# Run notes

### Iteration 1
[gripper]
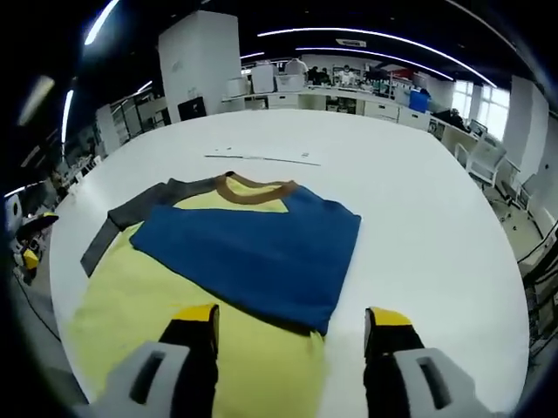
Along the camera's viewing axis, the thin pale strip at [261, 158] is 14.8 inches out.
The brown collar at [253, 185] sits 11.6 inches from the camera.
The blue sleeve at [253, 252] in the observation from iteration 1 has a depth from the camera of 7.6 inches.

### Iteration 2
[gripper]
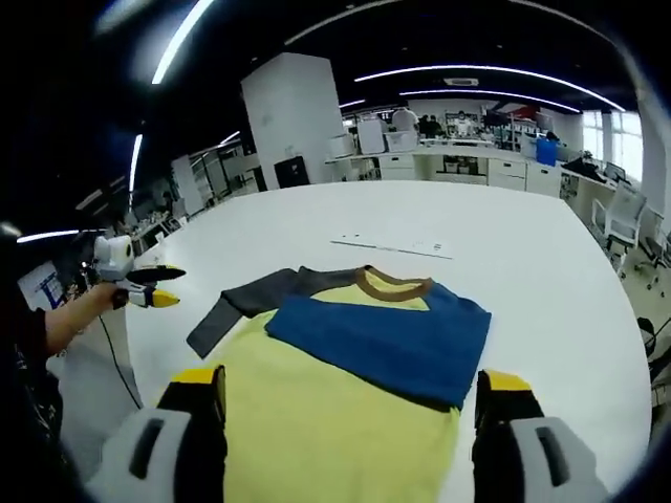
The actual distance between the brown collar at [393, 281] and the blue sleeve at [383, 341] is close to 5.1 inches.
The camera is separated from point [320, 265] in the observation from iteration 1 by 6.9 inches.
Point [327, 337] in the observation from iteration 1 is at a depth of 5.1 inches.
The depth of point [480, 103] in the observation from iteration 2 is 150.4 inches.
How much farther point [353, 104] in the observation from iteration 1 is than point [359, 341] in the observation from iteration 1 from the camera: 130.8 inches.
